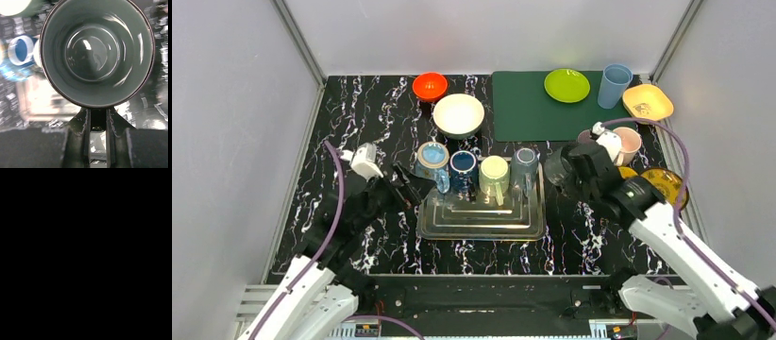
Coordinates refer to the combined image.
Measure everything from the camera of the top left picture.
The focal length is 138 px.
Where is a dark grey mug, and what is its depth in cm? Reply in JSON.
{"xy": [97, 52], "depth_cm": 13.1}
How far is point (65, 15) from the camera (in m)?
0.100
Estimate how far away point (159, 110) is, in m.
0.308
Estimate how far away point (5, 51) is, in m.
0.339
